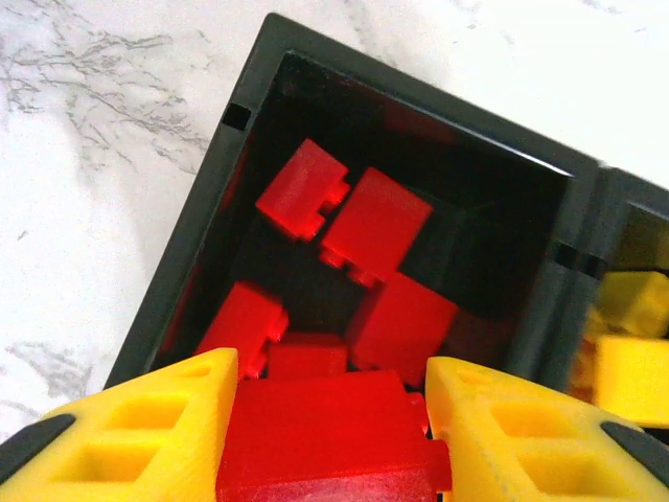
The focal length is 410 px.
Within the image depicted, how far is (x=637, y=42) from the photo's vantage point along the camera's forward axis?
22.8cm

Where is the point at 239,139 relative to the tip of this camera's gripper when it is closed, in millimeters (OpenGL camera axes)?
(-28, 62, -25)

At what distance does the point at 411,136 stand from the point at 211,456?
0.388 feet

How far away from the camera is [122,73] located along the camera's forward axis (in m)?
0.194

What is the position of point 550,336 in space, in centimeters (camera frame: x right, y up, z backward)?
(6.9, -2.8, -12.8)

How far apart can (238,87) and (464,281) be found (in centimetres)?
12.1

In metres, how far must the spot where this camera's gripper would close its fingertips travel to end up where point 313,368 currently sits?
0.072

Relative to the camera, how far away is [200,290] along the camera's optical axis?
137 millimetres

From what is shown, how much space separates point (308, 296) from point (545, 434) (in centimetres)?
13.8

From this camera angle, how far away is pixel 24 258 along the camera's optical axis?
18.5 centimetres

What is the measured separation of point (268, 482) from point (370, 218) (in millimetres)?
117

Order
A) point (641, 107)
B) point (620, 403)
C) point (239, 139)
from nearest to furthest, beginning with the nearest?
point (239, 139), point (620, 403), point (641, 107)

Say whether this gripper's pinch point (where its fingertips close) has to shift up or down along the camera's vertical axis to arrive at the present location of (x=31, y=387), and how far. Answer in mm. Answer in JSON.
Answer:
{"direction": "down", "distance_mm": 33}

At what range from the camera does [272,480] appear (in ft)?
0.219

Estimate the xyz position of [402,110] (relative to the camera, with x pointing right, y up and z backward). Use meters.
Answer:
(0.022, 0.045, -0.131)

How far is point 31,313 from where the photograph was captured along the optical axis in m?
0.185

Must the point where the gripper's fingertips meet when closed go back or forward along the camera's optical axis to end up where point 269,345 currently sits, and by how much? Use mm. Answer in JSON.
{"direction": "forward", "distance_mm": 66}

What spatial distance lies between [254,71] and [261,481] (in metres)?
0.107

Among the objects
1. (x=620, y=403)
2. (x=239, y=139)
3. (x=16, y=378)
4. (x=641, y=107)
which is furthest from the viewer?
(x=641, y=107)

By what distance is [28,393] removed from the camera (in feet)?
0.600

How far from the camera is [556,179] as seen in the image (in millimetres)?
136

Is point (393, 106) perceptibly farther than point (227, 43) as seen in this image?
No

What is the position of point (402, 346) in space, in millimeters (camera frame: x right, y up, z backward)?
(29, -40, -169)

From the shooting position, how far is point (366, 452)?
7.2 cm

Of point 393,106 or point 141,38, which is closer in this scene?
point 393,106

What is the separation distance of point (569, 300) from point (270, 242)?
126 mm

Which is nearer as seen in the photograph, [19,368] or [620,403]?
[620,403]
